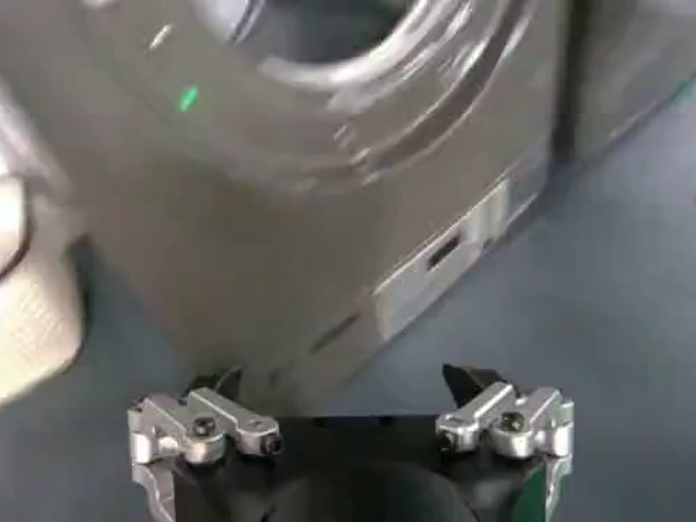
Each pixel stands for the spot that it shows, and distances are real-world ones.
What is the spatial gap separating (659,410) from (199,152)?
1.973 ft

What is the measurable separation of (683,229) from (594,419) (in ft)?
1.320

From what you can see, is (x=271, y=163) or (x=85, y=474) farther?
(x=85, y=474)

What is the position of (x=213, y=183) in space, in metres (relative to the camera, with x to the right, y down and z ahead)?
(-0.122, -0.070, 0.419)

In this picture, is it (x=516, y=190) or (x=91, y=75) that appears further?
(x=516, y=190)

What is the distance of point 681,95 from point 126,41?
47.35 inches

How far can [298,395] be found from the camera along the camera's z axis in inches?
25.42

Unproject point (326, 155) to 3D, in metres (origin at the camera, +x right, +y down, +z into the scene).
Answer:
(-0.023, -0.111, 0.495)

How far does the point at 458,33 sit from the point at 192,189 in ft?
1.212

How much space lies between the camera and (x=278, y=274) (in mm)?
524

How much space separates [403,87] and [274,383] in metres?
0.396

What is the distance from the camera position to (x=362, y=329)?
0.671 metres

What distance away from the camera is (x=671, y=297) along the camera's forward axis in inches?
27.35

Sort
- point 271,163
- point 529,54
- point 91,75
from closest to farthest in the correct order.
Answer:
1. point 91,75
2. point 271,163
3. point 529,54

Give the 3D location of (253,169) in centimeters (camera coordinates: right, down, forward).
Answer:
(-9.1, -8.7, 44.1)

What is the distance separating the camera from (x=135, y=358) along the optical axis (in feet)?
2.768

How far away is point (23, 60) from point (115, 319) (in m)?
0.745

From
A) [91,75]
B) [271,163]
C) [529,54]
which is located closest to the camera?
[91,75]

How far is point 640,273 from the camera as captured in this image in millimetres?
739

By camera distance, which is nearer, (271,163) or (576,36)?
(271,163)

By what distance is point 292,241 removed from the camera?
0.515 meters

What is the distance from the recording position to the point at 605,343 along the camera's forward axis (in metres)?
0.660

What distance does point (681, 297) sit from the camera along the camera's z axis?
0.691m
